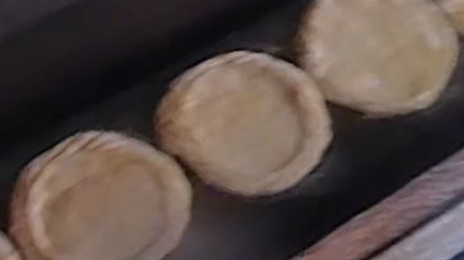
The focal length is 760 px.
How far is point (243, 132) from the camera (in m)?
0.670
